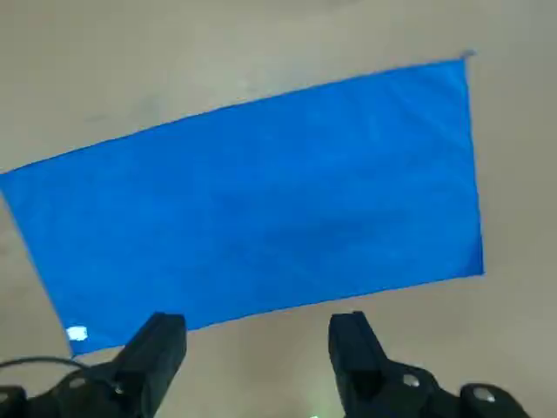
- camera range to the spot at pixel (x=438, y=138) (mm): 504
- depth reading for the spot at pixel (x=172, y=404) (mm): 640
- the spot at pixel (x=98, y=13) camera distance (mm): 473
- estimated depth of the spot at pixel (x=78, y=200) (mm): 540
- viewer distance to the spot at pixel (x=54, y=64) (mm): 491
